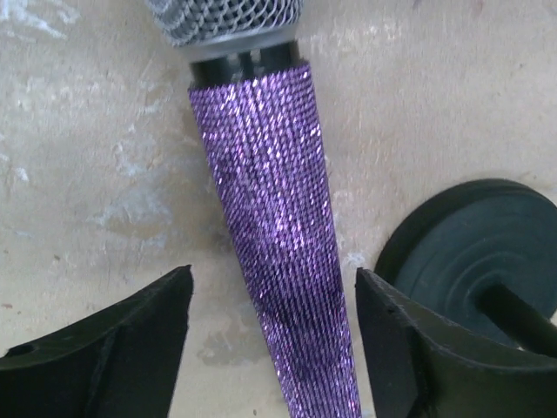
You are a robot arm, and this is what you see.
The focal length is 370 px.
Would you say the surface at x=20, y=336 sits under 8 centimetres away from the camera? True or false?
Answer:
False
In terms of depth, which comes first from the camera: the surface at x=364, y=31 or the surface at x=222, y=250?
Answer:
The surface at x=364, y=31
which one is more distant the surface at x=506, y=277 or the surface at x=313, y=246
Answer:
The surface at x=506, y=277
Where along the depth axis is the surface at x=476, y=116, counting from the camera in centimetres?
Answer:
16.6 centimetres
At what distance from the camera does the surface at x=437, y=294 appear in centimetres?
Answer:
18.0 centimetres
